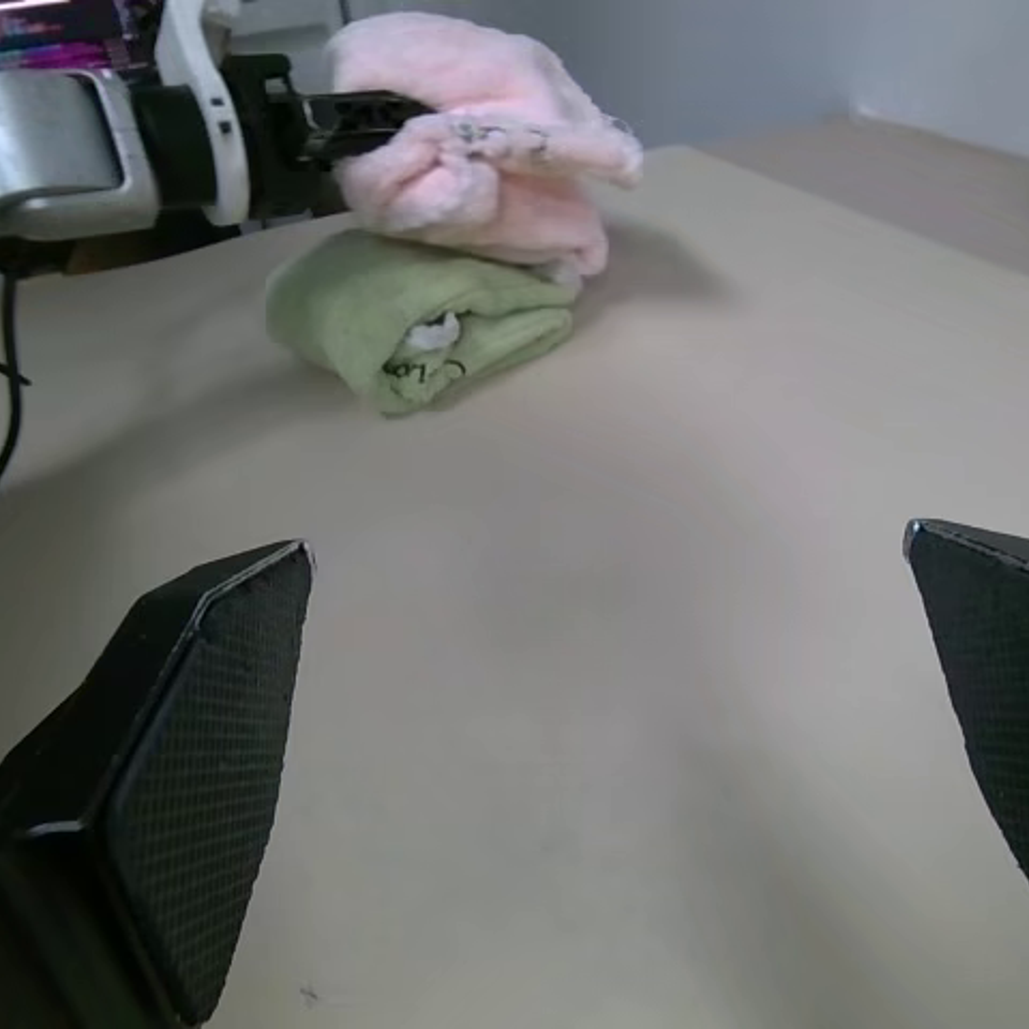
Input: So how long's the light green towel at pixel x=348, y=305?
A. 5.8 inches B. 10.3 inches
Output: A
